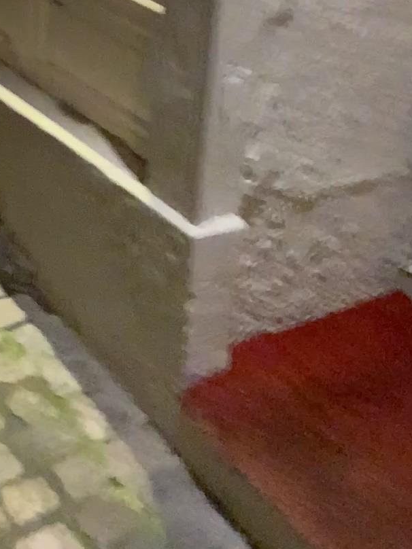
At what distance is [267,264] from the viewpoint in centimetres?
180

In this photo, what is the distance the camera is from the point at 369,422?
169 cm

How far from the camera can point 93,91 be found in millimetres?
1920

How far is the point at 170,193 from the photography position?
1659 millimetres

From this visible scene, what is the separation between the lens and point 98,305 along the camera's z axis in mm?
1880

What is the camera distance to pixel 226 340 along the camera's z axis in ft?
5.93

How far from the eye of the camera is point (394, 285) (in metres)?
2.02

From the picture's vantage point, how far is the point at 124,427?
179 cm

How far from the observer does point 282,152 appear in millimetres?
1699
